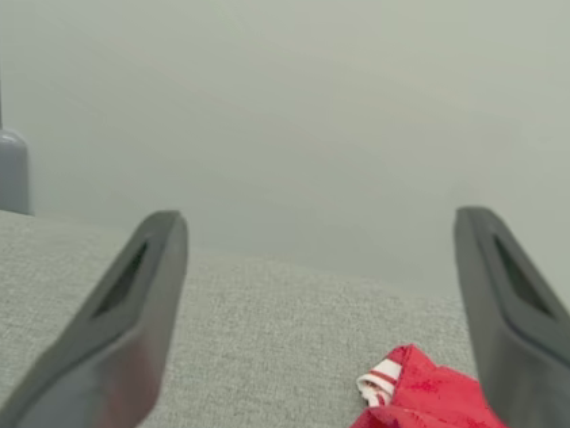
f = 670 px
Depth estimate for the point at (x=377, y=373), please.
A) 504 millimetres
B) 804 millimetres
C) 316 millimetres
C
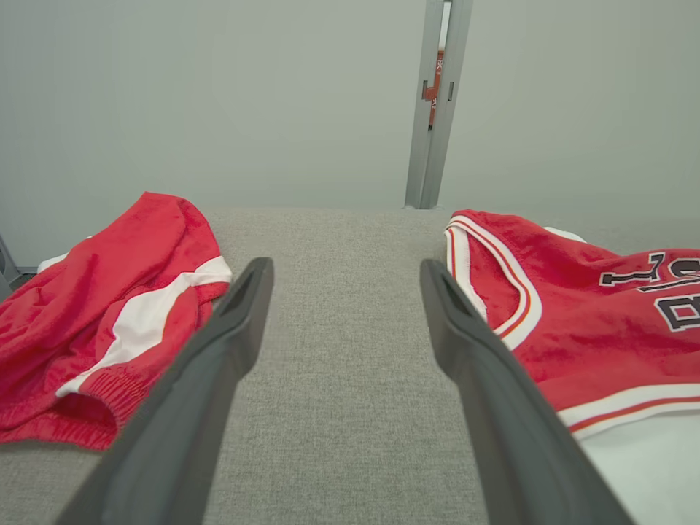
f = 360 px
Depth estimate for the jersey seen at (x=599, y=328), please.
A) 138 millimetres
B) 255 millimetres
B
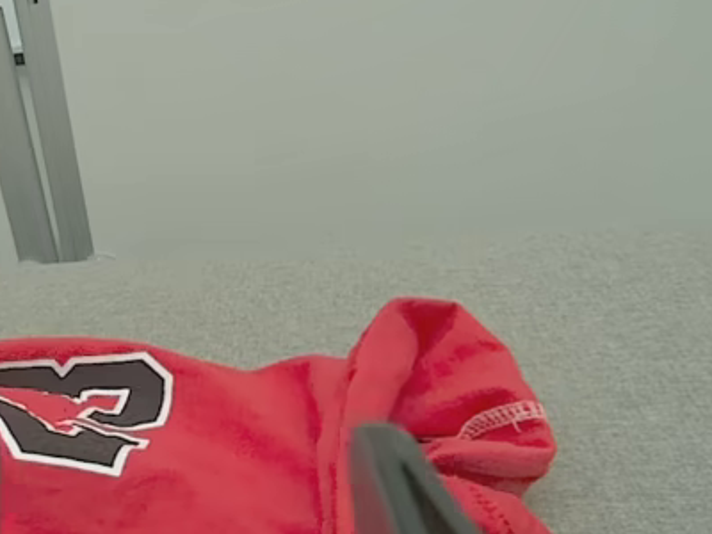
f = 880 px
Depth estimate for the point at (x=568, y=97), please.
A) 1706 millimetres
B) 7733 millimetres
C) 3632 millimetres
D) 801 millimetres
D
